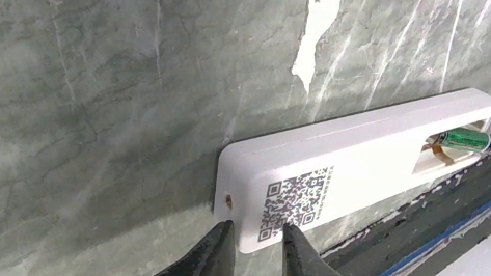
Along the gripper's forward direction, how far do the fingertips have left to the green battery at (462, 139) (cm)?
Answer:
5.9 centimeters in the pointing direction.
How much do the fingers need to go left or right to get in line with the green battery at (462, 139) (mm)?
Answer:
Maybe 88 millimeters to the right.
